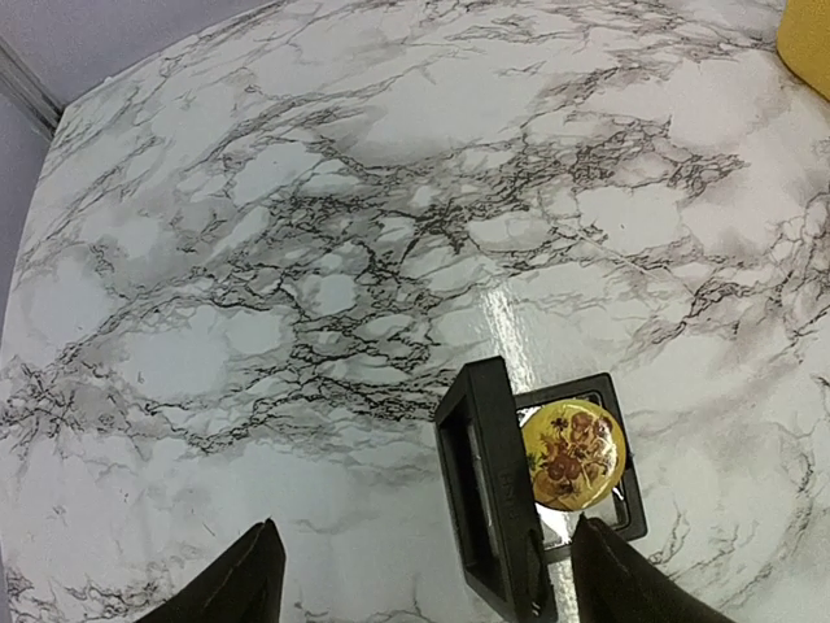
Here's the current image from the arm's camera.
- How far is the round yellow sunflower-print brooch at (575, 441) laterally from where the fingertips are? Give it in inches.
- Right by 2 inches
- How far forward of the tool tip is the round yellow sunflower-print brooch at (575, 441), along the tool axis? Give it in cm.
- 6 centimeters
